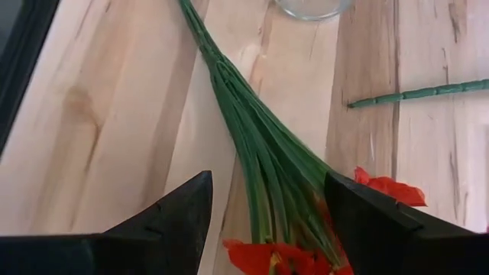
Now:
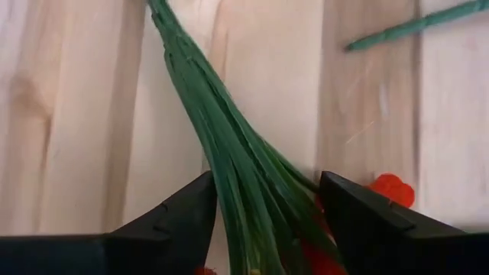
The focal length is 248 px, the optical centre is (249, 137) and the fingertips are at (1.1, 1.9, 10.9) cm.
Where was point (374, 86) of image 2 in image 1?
[366, 135]
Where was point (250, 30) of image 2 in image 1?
[279, 81]
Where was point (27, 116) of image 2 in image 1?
[79, 120]
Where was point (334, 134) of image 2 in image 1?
[336, 166]
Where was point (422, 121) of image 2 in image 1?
[397, 165]
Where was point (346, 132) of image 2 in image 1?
[345, 165]
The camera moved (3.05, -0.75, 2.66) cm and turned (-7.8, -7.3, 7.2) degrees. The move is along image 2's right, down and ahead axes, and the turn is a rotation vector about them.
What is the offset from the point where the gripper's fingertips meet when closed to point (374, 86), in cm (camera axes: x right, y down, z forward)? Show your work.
Same point in image 1: (366, 135)
Lens distortion: small
Corrected for the turn = (366, 135) rotated by (7.8, 7.3, -7.2) degrees = (406, 81)
Parallax in x = 406 - 374 = 32 px
Pixels from centre = 406 - 249 = 157 px
Depth = (focal length · move right - pixels from centre · move ahead) / parallax = (248 · 3.05 - 157 · 2.66) / 32 = (756.4 - 417.62) / 32 = 338.78 / 32 = 10.6 cm
Right of the camera = (x - centre x) · depth / focal length = (374 - 249) · 10.6 / 248 = 5.3 cm
Down from the camera = (y - centre y) · depth / focal length = (86 - 137) · 10.6 / 248 = -2.2 cm
Offset = (right, down, depth) - fingertips = (5.3, -2.2, 10.6) - (1.1, 1.9, 10.9) = (4.2, -4.1, -0.3) cm
Between the fingers? no
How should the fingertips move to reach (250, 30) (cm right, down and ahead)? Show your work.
Same point in image 1: (279, 81)
Lens distortion: small
Corrected for the turn = (279, 81) rotated by (7.8, 7.3, -7.2) degrees = (304, 37)
Parallax in x = 304 - 250 = 54 px
Pixels from centre = 304 - 249 = 55 px
Depth = (focal length · move right - pixels from centre · move ahead) / parallax = (248 · 3.05 - 55 · 2.66) / 54 = (756.4 - 146.3) / 54 = 610.1 / 54 = 11.3 cm
Right of the camera = (x - centre x) · depth / focal length = (250 - 249) · 11.3 / 248 = 0.0 cm
Down from the camera = (y - centre y) · depth / focal length = (30 - 137) · 11.3 / 248 = -4.9 cm
Offset = (right, down, depth) - fingertips = (0.0, -4.9, 11.3) - (1.1, 1.9, 10.9) = (-1.1, -6.8, 0.4) cm
Between the fingers? no
